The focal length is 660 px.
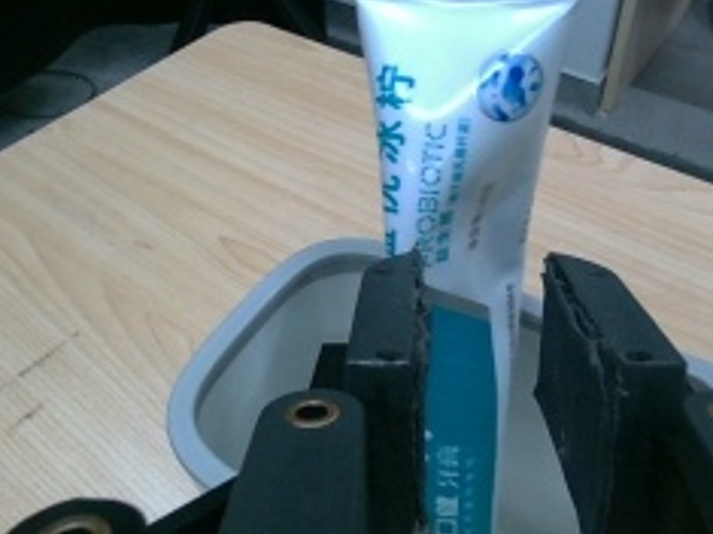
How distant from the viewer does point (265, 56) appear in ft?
1.559

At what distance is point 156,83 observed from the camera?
456 millimetres

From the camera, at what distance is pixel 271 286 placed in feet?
0.559

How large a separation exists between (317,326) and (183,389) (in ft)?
0.150

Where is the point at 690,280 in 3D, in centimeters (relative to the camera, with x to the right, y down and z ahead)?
(16.3, 0.7, 30.6)

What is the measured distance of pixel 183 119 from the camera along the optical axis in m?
0.424

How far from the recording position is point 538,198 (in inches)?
13.93

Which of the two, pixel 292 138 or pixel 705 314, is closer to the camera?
pixel 705 314

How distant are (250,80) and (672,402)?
420 mm

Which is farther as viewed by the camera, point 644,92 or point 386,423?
point 644,92

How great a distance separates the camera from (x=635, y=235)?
330 mm

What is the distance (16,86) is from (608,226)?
1547 millimetres

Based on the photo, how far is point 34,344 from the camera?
12.16 inches

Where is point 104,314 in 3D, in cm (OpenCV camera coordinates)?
(-11.5, 2.2, 31.8)

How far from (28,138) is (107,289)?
0.492 ft

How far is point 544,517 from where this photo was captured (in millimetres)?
217

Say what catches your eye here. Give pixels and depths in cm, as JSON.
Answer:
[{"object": "small grey-rimmed white holder", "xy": [241, 344], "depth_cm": 16.5}]

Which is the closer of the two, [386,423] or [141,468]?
[386,423]
